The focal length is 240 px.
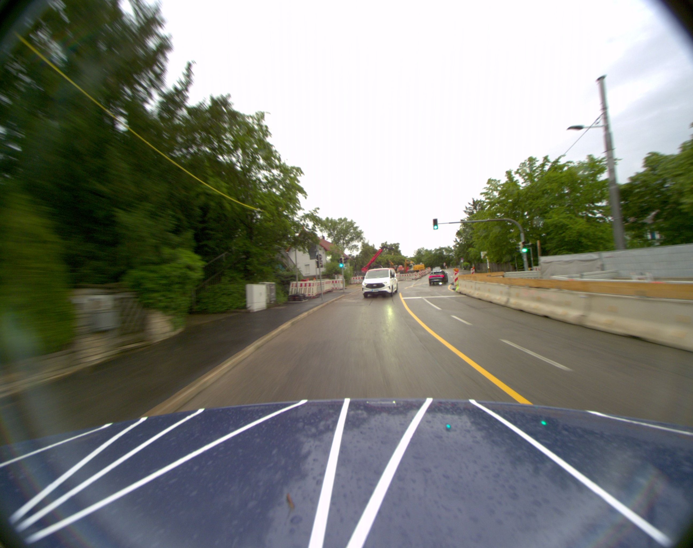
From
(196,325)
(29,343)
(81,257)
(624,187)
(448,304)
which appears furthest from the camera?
(624,187)

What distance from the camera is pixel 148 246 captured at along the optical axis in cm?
543

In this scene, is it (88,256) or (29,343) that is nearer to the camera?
(29,343)

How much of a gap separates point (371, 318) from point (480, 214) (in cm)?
2878

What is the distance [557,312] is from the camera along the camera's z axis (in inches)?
273

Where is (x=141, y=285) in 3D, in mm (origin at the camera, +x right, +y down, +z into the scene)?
(-4772, 190, 5615)

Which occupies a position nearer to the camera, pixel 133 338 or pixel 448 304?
pixel 133 338

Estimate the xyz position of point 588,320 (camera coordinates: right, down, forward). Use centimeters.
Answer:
(593, 107, 600)

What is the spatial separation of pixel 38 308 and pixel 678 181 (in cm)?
2036

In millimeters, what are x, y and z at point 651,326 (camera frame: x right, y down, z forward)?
(5878, 964, 4702)

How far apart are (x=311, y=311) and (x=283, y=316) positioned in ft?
5.43

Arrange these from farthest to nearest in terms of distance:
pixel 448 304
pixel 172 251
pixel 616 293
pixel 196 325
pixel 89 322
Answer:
pixel 448 304 → pixel 196 325 → pixel 172 251 → pixel 616 293 → pixel 89 322

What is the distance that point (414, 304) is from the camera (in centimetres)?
1167

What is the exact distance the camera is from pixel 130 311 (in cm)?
614

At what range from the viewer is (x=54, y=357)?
13.0ft

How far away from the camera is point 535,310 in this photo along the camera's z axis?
7857 mm

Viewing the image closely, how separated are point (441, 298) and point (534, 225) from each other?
2053 cm

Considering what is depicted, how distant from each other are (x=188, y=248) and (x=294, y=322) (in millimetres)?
4244

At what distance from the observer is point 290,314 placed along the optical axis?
397 inches

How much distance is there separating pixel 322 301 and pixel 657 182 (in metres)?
17.9

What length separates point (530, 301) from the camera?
8.30 meters

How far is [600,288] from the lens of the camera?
19.0 ft

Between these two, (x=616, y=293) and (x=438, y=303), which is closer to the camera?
(x=616, y=293)
